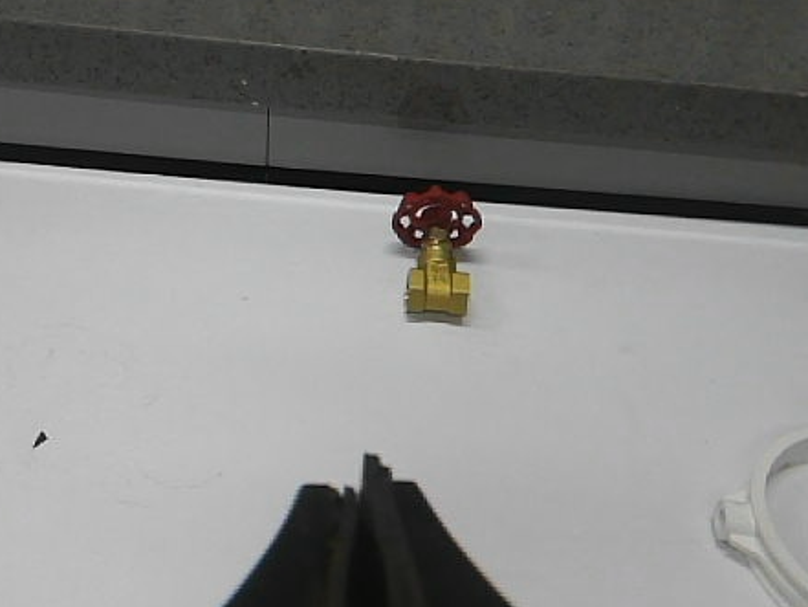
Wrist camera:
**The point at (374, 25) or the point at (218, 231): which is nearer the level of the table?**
It's the point at (218, 231).

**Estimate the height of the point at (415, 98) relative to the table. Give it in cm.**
It's 7.0 cm up.

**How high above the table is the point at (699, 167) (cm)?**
Its height is 3.8 cm.

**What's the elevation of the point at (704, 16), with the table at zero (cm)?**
Its height is 9.6 cm.

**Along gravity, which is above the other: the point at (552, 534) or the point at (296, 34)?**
It's the point at (296, 34).

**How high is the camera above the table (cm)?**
It's 32.8 cm up.

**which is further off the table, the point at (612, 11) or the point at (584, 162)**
It's the point at (612, 11).

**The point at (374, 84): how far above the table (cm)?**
Its height is 7.7 cm.

